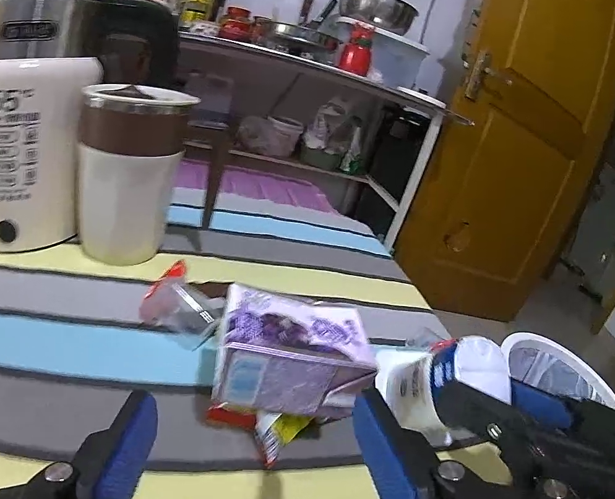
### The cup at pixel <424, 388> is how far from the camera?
7.0 in.

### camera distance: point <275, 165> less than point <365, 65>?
No.

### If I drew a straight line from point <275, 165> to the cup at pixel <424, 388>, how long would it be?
47.1 in.

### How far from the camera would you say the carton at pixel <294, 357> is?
6.1 in.

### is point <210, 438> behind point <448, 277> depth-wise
No.

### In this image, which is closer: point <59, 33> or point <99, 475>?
Point <99, 475>.

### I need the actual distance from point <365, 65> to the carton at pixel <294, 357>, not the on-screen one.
37.5 in.

